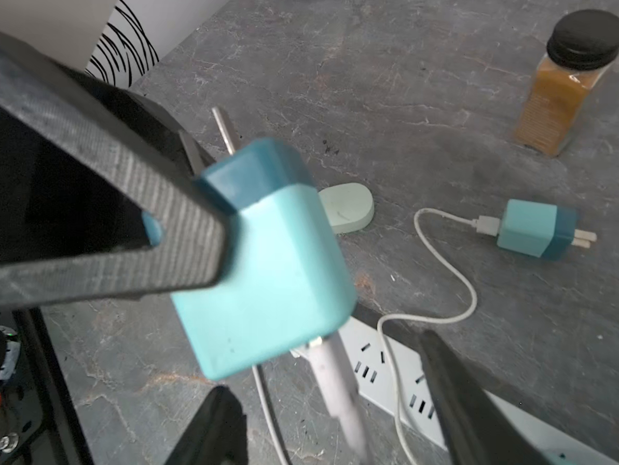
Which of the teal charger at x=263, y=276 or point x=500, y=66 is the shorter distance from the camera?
teal charger at x=263, y=276
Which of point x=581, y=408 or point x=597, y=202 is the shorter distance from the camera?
point x=581, y=408
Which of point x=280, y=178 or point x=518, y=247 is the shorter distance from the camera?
point x=280, y=178
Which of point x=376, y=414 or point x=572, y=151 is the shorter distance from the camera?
point x=376, y=414
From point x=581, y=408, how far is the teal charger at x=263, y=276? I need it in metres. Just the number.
0.266
